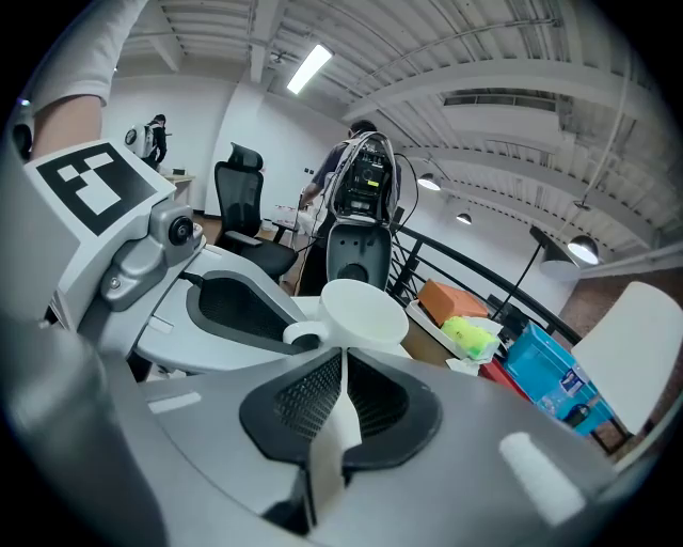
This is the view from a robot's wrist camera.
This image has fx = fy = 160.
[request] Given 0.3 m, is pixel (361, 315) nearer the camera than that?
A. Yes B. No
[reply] A.
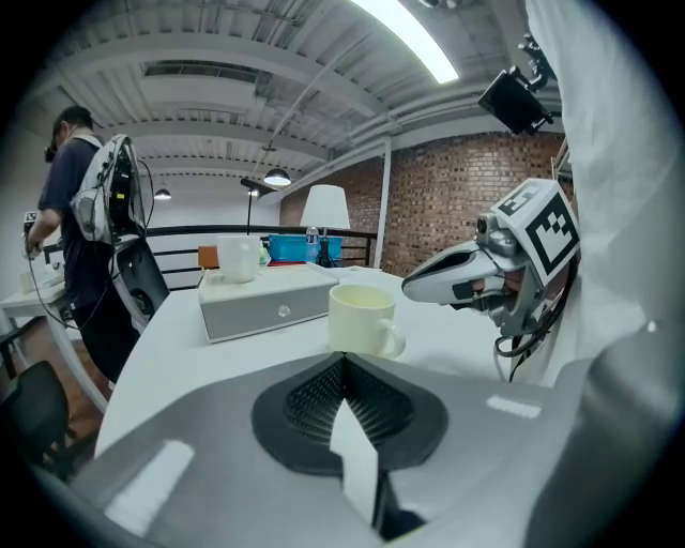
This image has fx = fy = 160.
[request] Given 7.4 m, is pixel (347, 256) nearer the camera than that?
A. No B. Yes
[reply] B.
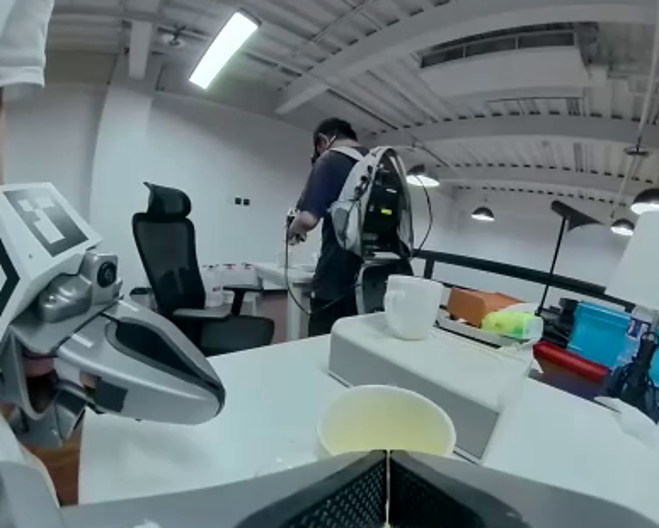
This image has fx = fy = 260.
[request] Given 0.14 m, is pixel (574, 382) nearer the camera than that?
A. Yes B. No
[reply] B.
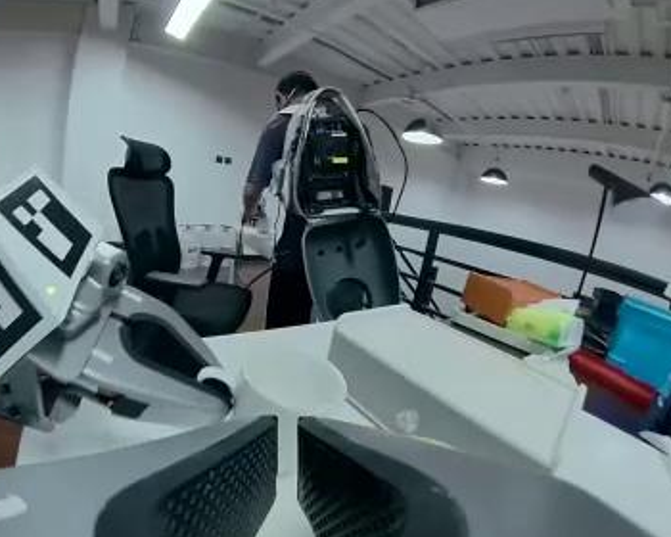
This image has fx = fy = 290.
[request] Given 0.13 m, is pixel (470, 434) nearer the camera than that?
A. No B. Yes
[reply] A.
